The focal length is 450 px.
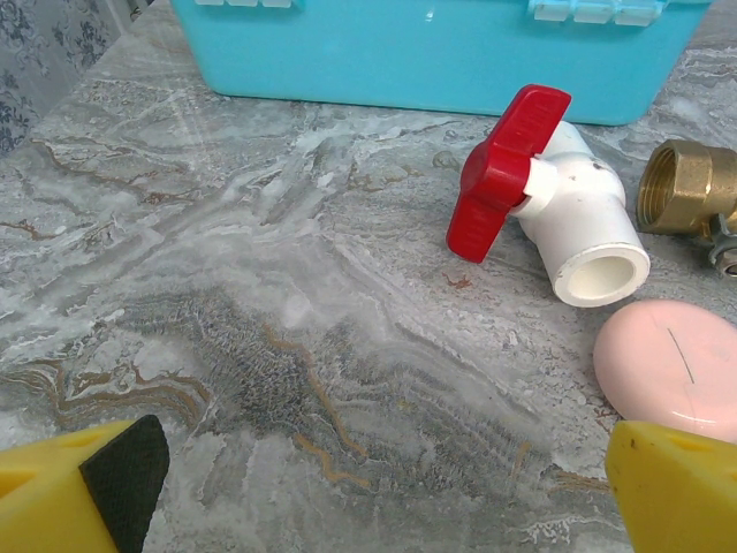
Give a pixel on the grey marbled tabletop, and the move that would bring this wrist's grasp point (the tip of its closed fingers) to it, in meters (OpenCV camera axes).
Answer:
(229,288), offset (-0.061, -0.030, 0.093)

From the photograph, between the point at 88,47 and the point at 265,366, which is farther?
the point at 88,47

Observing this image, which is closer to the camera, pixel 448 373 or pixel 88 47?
pixel 448 373

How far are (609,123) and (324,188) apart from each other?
0.155 metres

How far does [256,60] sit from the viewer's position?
0.239 m

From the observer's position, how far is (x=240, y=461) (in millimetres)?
145

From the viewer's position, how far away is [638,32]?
193 mm

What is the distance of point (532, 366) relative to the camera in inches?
6.32

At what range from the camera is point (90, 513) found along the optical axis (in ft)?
0.237

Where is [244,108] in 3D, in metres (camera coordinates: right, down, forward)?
(-0.075, -0.098, 0.261)

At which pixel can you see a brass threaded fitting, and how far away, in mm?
[691,190], 167 mm

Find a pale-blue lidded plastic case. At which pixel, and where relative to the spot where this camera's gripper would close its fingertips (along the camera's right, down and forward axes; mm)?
[438,59], offset (30, -142, 128)

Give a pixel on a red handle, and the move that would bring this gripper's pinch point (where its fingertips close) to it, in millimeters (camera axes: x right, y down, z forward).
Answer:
[498, 172], offset (43, -72, 67)

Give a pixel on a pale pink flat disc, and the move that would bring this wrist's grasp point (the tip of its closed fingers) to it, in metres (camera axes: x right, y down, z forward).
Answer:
[668,364], offset (0.090, -0.008, 0.045)

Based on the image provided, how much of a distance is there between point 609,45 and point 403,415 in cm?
18.5

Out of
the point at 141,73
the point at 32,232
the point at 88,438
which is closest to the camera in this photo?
the point at 88,438

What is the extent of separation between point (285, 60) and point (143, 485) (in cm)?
21.5

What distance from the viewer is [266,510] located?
0.446 feet

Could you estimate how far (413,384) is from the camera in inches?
6.24

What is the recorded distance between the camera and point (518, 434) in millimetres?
147

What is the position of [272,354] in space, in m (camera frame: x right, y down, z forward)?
(-0.038, 0.028, 0.167)

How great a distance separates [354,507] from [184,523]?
0.168 feet
